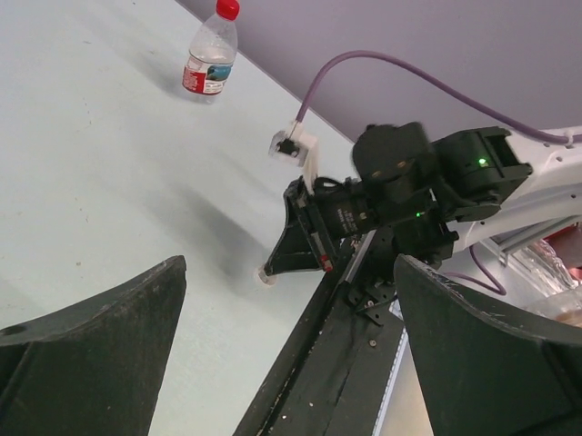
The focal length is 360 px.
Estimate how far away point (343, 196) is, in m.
0.378
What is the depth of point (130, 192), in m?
0.464
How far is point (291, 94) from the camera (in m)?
0.748
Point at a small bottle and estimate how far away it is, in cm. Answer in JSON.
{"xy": [215, 43], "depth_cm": 53.1}
